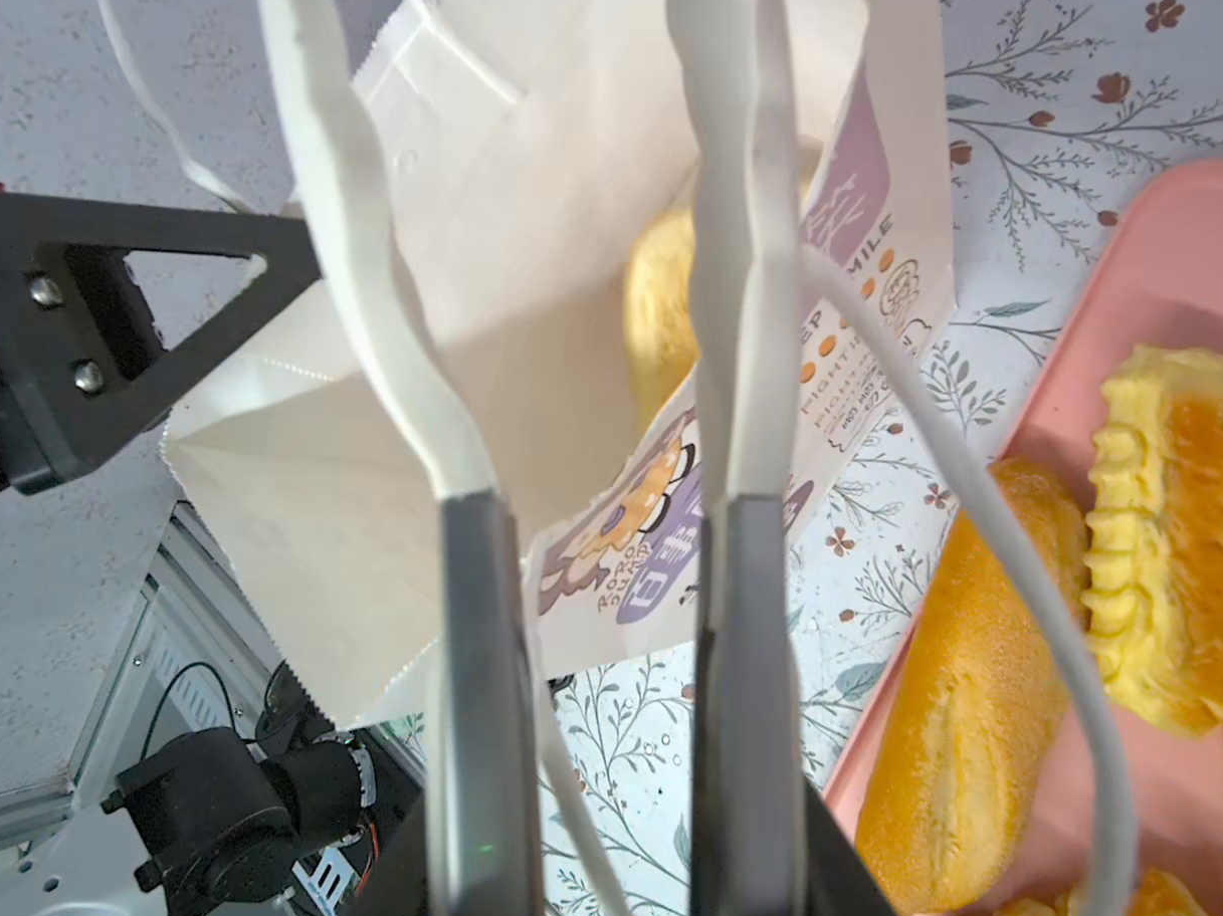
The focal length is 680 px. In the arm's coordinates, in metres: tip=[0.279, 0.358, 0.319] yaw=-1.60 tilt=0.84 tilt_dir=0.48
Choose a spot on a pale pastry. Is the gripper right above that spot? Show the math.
Pale pastry: at (1188, 517)
Going straight down, the gripper lands at: (615, 783)
Offset right in the image ≈ 0.120 m
Offset up in the image ≈ 0.046 m
Image right, in the arm's axes = (cos(yaw), sin(yaw)) = (cos(-1.60), sin(-1.60)) = (-0.029, -1.000)
Image up, in the arm's axes = (-sin(yaw), cos(yaw)) = (1.000, -0.029)
Move = offset right × image right + offset up × image up = 0.120 × (-0.029, -1.000) + 0.046 × (1.000, -0.029) = (0.043, -0.121) m
Target = tip + move = (0.279, 0.358) + (0.043, -0.121) = (0.322, 0.237) m
Distance to move = √(0.043² + (-0.121)²) = 0.128 m
Lined up (within 0.02 m)? 0.128 ≥ 0.02, so no
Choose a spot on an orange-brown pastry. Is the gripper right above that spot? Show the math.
Orange-brown pastry: at (981, 693)
Going straight down, the gripper lands at: (615, 783)
Offset right in the image ≈ 0.039 m
Offset up in the image ≈ -0.020 m (measured parallel to the ground, though from here the point appears above the landing spot)
Image right, in the arm's axes = (cos(yaw), sin(yaw)) = (cos(-1.60), sin(-1.60)) = (-0.029, -1.000)
Image up, in the arm's axes = (-sin(yaw), cos(yaw)) = (1.000, -0.029)
Move = offset right × image right + offset up × image up = 0.039 × (-0.029, -1.000) + (-0.020) × (1.000, -0.029) = (-0.021, -0.038) m
Target = tip + move = (0.279, 0.358) + (-0.021, -0.038) = (0.258, 0.320) m
Distance to move = √((-0.021)² + (-0.038)²) = 0.043 m
Lined up (within 0.02 m)? 0.043 ≥ 0.02, so no
